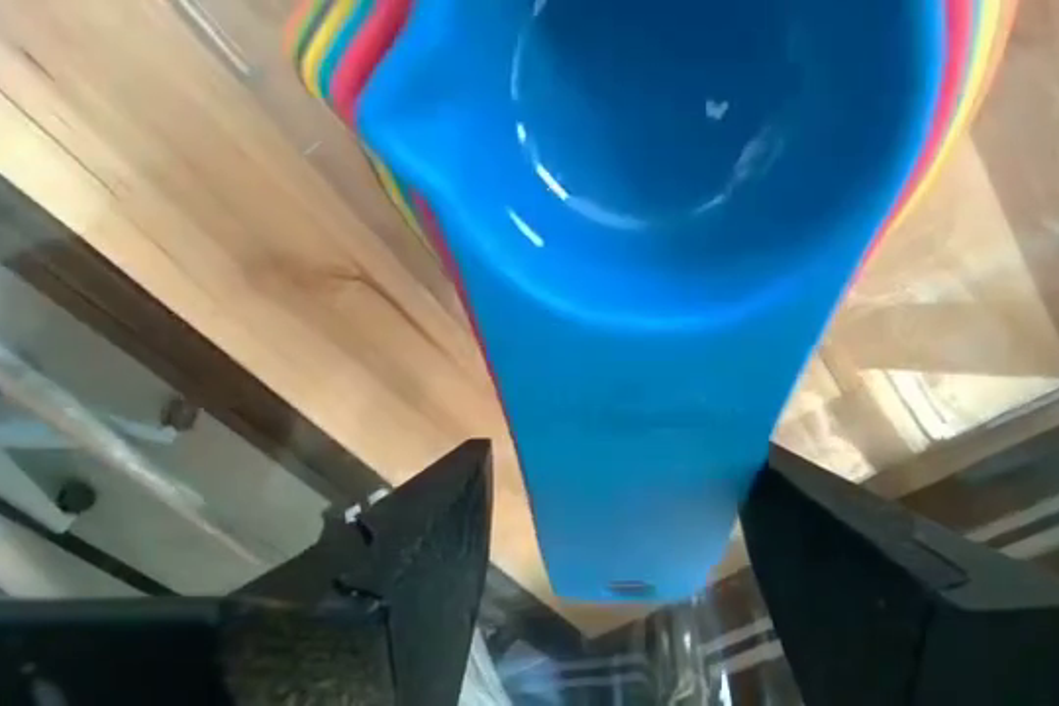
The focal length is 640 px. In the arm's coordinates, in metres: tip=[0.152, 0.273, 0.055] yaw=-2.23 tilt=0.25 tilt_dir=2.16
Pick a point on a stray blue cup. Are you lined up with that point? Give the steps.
Stray blue cup: pixel (655, 148)
Spot straight below the gripper: (623, 463)
Error right in the image ≈ 0.000 m
Error up in the image ≈ 0.058 m
Image right, in the arm's axes = (cos(yaw), sin(yaw)) = (cos(-2.23), sin(-2.23)) = (-0.612, -0.790)
Image up, in the arm's axes = (-sin(yaw), cos(yaw)) = (0.790, -0.612)
Move = error right · image right + error up · image up = 0.000 · (-0.612, -0.790) + 0.058 · (0.790, -0.612) = (0.046, -0.035) m
New position = tip + move = (0.152, 0.273) + (0.046, -0.035) = (0.198, 0.238) m
Length of the move = √(0.046² + (-0.035)²) = 0.058 m
Lined up (within 0.02 m)? 0.058 ≥ 0.02, so no
